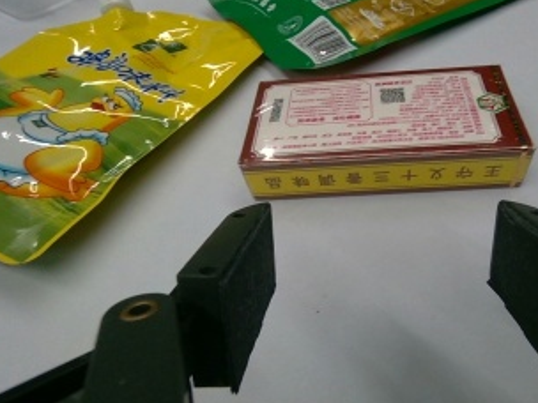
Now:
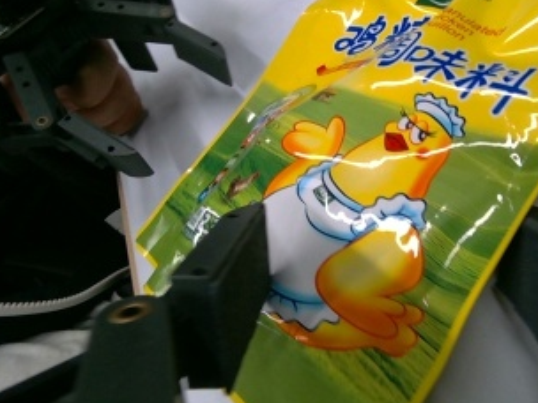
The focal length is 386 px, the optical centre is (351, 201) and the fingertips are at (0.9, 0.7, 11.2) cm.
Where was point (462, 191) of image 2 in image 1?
[134, 133]
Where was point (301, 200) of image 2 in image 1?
[20, 123]
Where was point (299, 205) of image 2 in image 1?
[18, 125]
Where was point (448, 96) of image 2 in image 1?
[135, 90]
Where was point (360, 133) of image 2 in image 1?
[74, 99]
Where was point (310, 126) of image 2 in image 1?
[36, 90]
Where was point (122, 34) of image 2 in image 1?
out of view
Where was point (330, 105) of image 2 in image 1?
[54, 82]
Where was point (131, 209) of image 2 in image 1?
out of view
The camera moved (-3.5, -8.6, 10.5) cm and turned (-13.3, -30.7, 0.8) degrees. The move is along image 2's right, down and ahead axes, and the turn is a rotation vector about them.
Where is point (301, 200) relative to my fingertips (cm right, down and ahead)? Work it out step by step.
Same point in image 1: (20, 123)
Lens distortion: small
Without the rotation = (20, 123) rotated by (13.3, 30.7, -0.8) degrees = (273, 56)
Parallax in y = 56 - 200 = -144 px
Pixels from centre = 56 - 201 = -145 px
Depth = (focal length * move down - pixels from centre * move ahead) / parallax = (386 * (-8.6) - (-145) * 10.5) / (-144) = (-3319.6 - (-1522.5)) / (-144) = -1797.1 / (-144) = 12.5 cm
Right of the camera = (x - centre x) * depth / focal length = (301 - 351) * 12.5 / 386 = -1.6 cm
Down from the camera = (y - centre y) * depth / focal length = (200 - 201) * 12.5 / 386 = 0.0 cm
Offset = (right, down, depth) - fingertips = (-1.6, 0.0, 12.5) - (0.9, 0.7, 11.2) = (-2.5, -0.7, 1.3) cm
Between the fingers? maybe
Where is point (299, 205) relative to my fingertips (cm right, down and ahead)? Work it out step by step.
Same point in image 1: (18, 125)
Lens distortion: small
Without the rotation = (18, 125) rotated by (13.3, 30.7, -0.8) degrees = (272, 58)
Parallax in y = 58 - 205 = -147 px
Pixels from centre = 58 - 201 = -143 px
Depth = (focal length * move down - pixels from centre * move ahead) / parallax = (386 * (-8.6) - (-143) * 10.5) / (-147) = (-3319.6 - (-1501.5)) / (-147) = -1818.1 / (-147) = 12.4 cm
Right of the camera = (x - centre x) * depth / focal length = (299 - 351) * 12.4 / 386 = -1.7 cm
Down from the camera = (y - centre y) * depth / focal length = (205 - 201) * 12.4 / 386 = 0.1 cm
Offset = (right, down, depth) - fingertips = (-1.7, 0.1, 12.4) - (0.9, 0.7, 11.2) = (-2.6, -0.6, 1.2) cm
Between the fingers? maybe
